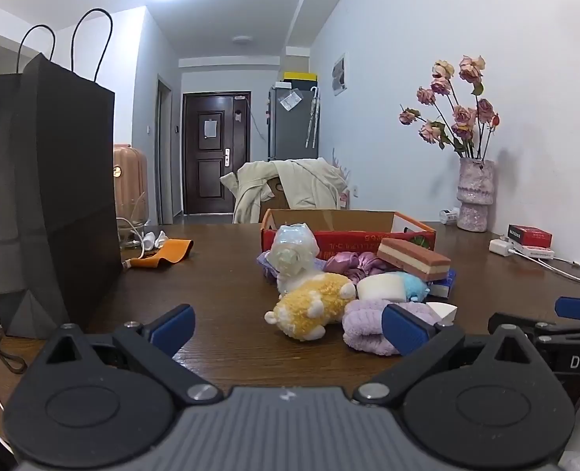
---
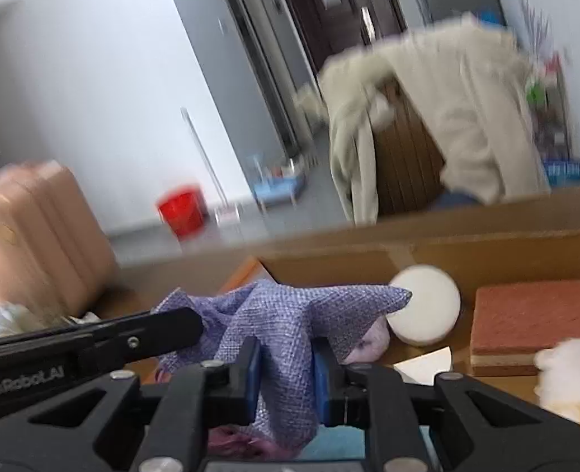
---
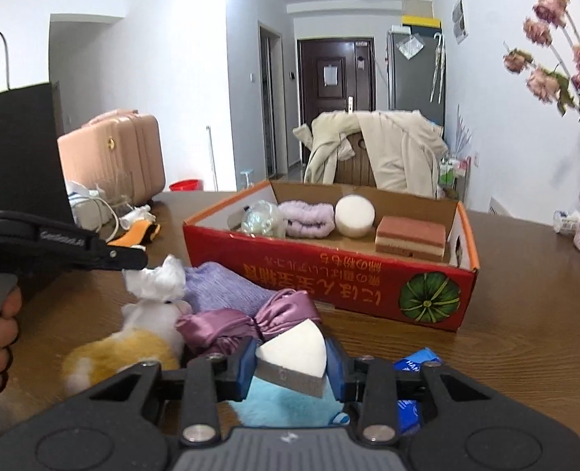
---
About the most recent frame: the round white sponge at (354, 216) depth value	44 cm.
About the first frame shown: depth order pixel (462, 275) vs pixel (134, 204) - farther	Pixel (134, 204).
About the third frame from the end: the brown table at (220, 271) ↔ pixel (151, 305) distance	15 cm.
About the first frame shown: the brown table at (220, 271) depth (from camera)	50 cm.
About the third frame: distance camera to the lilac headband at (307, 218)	46 cm.
